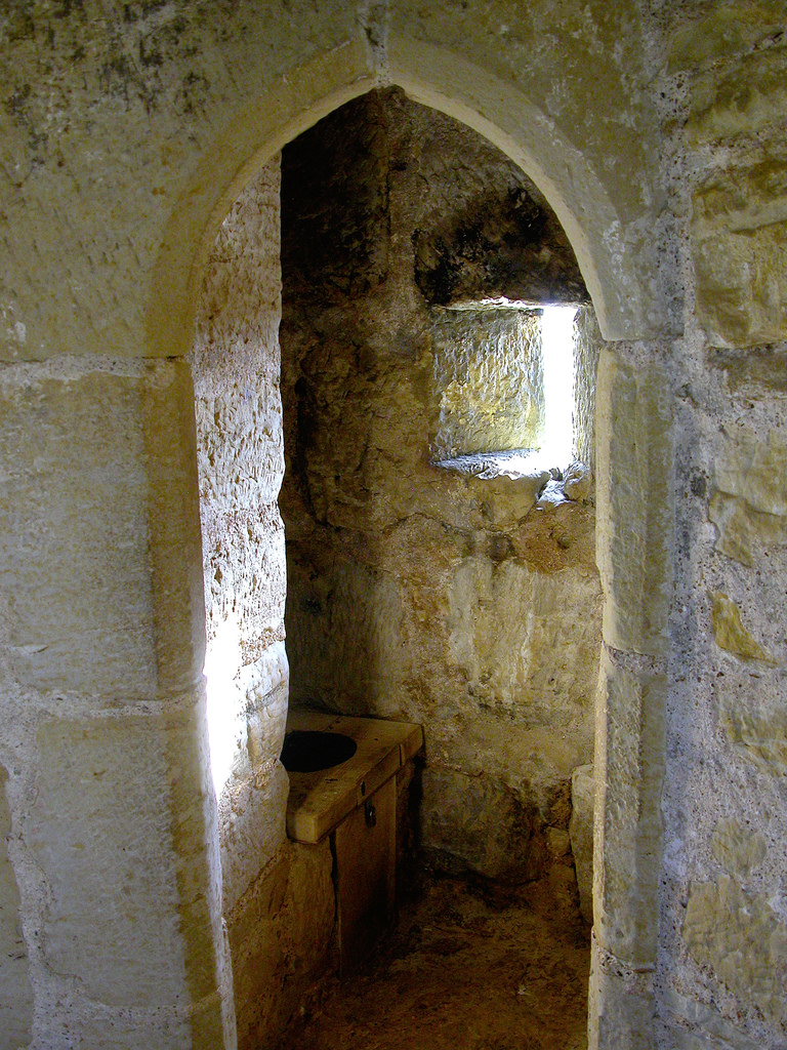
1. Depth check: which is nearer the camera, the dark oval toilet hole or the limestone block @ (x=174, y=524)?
limestone block
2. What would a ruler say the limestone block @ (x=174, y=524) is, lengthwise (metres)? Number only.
0.52
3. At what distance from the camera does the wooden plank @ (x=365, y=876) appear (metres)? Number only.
3.16
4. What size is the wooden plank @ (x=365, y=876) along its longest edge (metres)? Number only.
0.48
